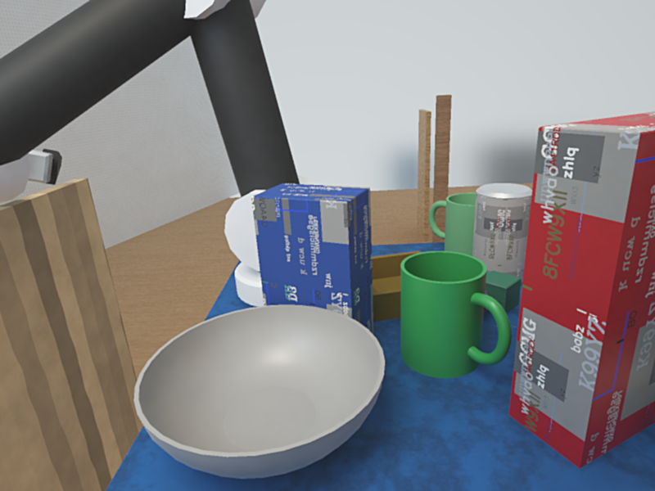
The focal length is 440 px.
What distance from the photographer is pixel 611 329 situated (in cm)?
26.6

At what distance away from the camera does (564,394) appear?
11.74 inches

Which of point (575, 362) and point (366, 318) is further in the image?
point (366, 318)

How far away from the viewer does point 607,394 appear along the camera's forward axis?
0.287 metres

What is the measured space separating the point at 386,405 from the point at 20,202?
526mm

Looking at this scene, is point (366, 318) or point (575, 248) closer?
point (575, 248)

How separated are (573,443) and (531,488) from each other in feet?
0.140

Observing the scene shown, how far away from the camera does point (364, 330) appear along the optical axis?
1.234 feet

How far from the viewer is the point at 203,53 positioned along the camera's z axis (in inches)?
18.96

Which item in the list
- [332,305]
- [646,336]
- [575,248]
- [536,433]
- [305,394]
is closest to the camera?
[575,248]

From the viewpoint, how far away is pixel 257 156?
0.504 metres

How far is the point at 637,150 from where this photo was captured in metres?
0.227

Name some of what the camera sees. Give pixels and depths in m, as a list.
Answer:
- mug (447, 315): 0.377 m
- bowl (260, 389): 0.391 m
- can (502, 227): 0.530 m
- box (316, 248): 0.400 m

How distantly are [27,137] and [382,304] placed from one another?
0.389m

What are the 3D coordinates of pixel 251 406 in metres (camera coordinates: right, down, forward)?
(-0.064, 0.135, 0.372)

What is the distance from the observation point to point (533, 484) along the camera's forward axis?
0.955 feet

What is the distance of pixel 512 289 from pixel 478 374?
0.444 feet

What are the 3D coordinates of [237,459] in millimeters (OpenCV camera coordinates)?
(-52, 124, 256)
